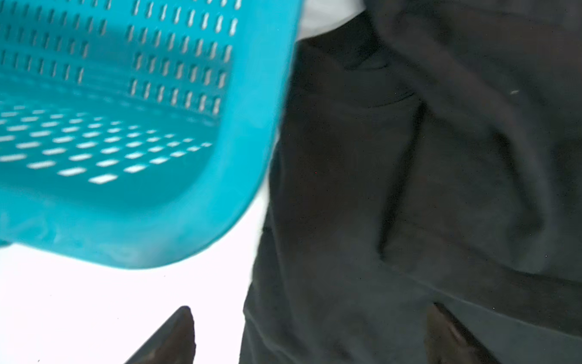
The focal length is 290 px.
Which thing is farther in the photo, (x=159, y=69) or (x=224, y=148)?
(x=159, y=69)

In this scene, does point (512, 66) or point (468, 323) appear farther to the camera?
point (468, 323)

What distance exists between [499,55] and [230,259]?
0.18 m

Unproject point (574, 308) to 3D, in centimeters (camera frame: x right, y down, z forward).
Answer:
(15.0, 6.2, 15.0)

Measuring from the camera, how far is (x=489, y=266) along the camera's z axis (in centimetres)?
15.5

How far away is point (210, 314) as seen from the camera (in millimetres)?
181

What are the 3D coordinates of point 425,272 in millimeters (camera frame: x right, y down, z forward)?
(75, 46, 160)

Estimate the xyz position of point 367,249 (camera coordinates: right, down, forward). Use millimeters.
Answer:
(44, 35, 165)

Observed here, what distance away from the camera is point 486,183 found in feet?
0.50

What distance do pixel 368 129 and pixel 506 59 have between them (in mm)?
74

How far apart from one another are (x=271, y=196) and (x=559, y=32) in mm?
166

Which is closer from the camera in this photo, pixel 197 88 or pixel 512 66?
pixel 512 66

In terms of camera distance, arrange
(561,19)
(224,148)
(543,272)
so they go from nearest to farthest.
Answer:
(224,148)
(561,19)
(543,272)

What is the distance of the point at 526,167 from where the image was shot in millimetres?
147

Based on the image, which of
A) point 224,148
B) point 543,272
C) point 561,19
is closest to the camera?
point 224,148

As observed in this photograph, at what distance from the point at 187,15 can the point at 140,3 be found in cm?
3.1

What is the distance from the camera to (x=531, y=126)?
14.4 centimetres

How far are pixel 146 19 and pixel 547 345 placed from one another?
287 millimetres

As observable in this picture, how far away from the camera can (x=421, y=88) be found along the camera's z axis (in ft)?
0.49

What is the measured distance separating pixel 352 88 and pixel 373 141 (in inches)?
1.20

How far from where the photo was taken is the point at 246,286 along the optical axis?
17.8 cm

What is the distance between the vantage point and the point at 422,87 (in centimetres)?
14.8

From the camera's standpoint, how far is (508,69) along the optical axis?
0.14 m
